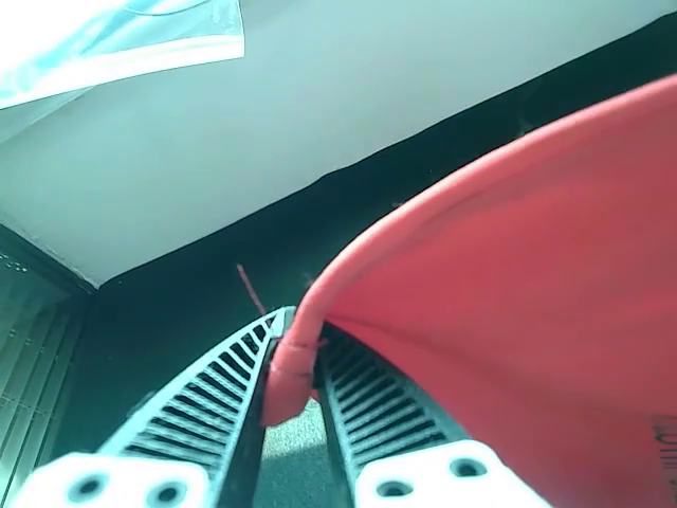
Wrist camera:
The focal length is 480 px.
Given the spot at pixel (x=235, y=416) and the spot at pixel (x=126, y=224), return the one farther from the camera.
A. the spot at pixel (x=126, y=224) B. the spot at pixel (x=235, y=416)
A
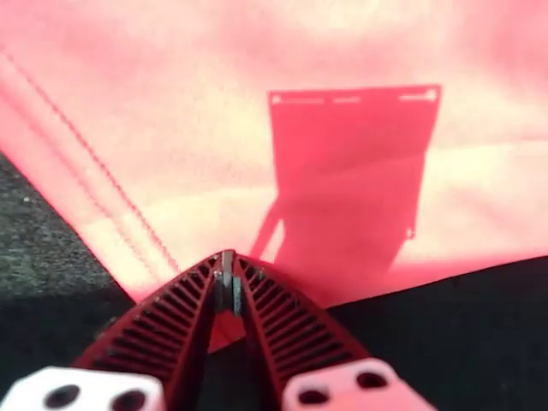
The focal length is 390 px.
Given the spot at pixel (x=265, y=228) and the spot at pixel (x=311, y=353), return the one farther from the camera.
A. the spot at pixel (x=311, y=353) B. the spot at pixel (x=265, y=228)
B
